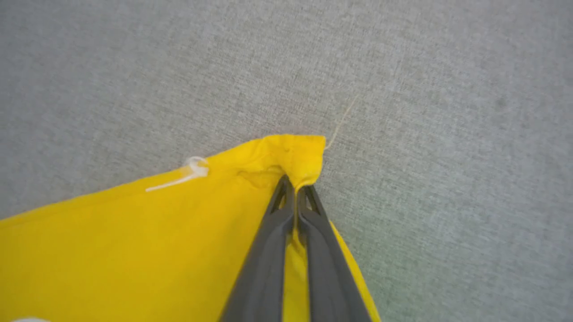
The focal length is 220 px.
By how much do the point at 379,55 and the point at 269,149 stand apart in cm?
7.3

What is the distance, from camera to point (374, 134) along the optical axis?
0.339 ft

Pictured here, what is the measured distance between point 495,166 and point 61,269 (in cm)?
21.0

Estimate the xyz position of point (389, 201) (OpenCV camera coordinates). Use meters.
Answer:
(0.047, 0.019, 0.100)

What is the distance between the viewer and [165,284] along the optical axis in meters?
0.09

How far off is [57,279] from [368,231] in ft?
0.48

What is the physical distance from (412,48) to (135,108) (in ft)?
0.47

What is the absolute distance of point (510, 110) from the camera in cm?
10.4

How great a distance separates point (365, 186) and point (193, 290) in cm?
8.9

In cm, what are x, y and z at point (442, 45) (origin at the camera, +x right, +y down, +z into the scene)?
(8.0, -5.8, 10.9)

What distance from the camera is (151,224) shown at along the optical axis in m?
0.10

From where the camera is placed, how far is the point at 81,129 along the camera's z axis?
0.353 ft

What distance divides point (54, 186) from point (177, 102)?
0.250 feet

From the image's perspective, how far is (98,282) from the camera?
0.10 meters

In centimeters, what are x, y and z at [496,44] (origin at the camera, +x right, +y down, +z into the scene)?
(11.0, -6.0, 10.9)

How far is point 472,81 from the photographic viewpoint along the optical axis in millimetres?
106

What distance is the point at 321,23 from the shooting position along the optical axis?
0.11 meters

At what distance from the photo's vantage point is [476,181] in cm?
10.0
